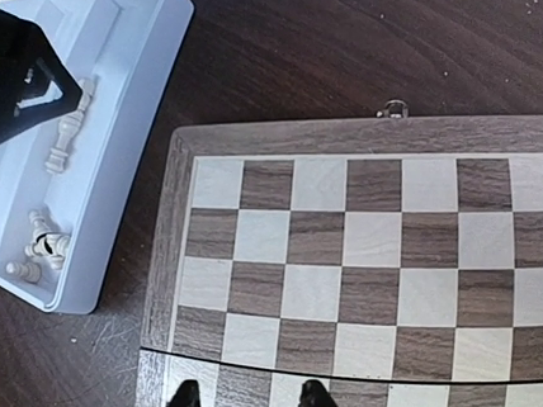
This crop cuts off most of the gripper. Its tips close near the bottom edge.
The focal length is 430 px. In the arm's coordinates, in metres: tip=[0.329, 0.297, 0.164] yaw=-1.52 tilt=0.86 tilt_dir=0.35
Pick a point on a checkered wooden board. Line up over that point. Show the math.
Checkered wooden board: pixel (402, 268)
Spot straight below the gripper: (332, 365)
Gap right in the picture: about 0.039 m
Gap up in the picture: about 0.047 m
Picture right, in the arm's axes = (cos(yaw), sin(yaw)) = (cos(-1.52), sin(-1.52)) = (0.051, -0.999)
Picture up, in the arm's axes = (-sin(yaw), cos(yaw)) = (0.999, 0.051)
Move = gap right * picture right + gap up * picture up = 0.039 * (0.051, -0.999) + 0.047 * (0.999, 0.051) = (0.049, -0.037) m
Goal = tip + move = (0.329, 0.297) + (0.049, -0.037) = (0.378, 0.260) m
Length of the move = sqrt(0.049^2 + (-0.037)^2) = 0.061 m
Already lined up (within 0.02 m)? 0.061 >= 0.02, so no
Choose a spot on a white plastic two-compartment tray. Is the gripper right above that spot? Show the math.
White plastic two-compartment tray: pixel (114, 31)
Spot straight below the gripper: (332, 365)
Gap right in the picture: about -0.171 m
Gap up in the picture: about 0.276 m
Picture right, in the arm's axes = (cos(yaw), sin(yaw)) = (cos(-1.52), sin(-1.52)) = (0.051, -0.999)
Picture up, in the arm's axes = (-sin(yaw), cos(yaw)) = (0.999, 0.051)
Move = gap right * picture right + gap up * picture up = -0.171 * (0.051, -0.999) + 0.276 * (0.999, 0.051) = (0.267, 0.185) m
Goal = tip + move = (0.329, 0.297) + (0.267, 0.185) = (0.596, 0.482) m
Length of the move = sqrt(0.267^2 + 0.185^2) = 0.325 m
Lined up (within 0.02 m)? 0.325 >= 0.02, so no
